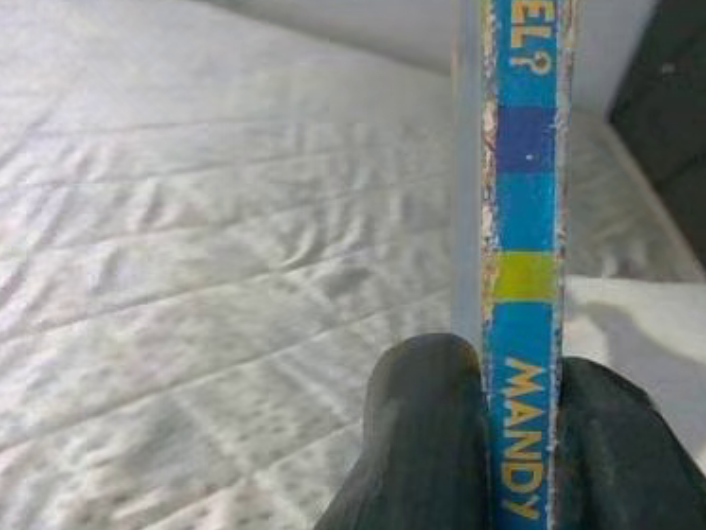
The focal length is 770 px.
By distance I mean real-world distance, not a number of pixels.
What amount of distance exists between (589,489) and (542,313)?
0.065 ft

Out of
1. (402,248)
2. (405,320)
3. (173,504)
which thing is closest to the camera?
(173,504)

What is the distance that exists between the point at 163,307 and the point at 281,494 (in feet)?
0.723

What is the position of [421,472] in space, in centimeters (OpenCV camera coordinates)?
(0.6, 1.9, 6.8)

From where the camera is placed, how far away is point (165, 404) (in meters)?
0.600

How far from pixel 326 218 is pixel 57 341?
347 mm

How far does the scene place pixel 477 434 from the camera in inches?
2.97

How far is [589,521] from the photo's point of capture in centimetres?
6.5

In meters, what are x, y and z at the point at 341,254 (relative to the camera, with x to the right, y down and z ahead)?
(-0.010, -0.010, 0.838)

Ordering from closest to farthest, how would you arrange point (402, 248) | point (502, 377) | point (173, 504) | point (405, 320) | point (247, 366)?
1. point (502, 377)
2. point (173, 504)
3. point (247, 366)
4. point (405, 320)
5. point (402, 248)

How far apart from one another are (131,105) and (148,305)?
1.264 feet

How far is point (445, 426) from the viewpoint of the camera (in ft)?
0.246

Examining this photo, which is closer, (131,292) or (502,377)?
(502,377)

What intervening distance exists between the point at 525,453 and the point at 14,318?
62.7cm

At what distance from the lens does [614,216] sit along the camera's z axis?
109.7cm

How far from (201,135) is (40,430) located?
50.2cm

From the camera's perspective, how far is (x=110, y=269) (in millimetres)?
718

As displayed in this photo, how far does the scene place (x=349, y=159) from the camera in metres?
1.027

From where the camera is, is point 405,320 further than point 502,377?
Yes

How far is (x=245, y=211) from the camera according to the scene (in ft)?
2.821

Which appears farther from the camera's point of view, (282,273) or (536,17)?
(282,273)

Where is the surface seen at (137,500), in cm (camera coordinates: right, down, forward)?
(-14.2, 15.7, 52.2)

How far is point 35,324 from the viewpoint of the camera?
2.092 feet
